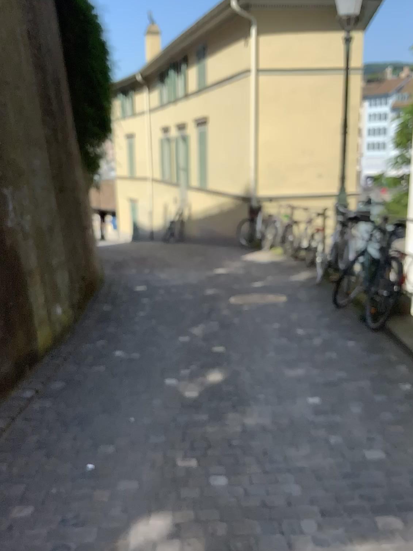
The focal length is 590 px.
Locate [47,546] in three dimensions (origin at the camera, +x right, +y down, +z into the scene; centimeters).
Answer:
(-63, 107, 227)

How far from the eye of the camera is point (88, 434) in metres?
3.34

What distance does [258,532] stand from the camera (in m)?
2.30

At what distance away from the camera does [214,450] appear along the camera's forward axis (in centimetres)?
306

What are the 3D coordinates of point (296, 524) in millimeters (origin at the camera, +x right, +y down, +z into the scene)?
(362, 1001, 2346)

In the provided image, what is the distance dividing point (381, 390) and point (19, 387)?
2.47 m

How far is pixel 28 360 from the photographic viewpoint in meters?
4.53

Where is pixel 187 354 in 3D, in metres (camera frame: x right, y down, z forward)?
(-0.16, 0.66, 4.91)

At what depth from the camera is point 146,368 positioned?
4.57m

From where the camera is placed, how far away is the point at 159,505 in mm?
2536

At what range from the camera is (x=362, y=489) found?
8.51ft

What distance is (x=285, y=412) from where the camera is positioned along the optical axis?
354 centimetres

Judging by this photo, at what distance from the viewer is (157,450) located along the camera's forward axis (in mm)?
3091
